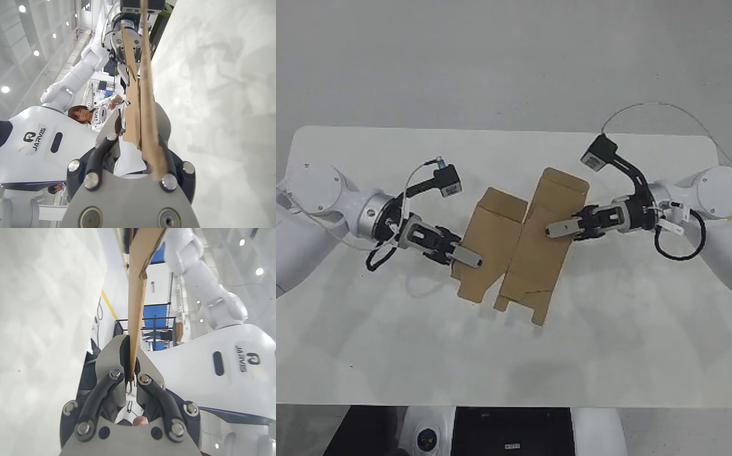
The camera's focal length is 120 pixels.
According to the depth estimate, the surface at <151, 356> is 51.1 centimeters from the camera.
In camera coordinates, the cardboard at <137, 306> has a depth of 7.7 centimeters.
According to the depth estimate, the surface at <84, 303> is 39.2 centimeters from the camera.
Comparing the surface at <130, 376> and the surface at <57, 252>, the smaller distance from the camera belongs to the surface at <130, 376>.
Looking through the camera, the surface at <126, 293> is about 295.2 centimeters away.
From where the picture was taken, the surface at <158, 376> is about 9.5 centimeters away.
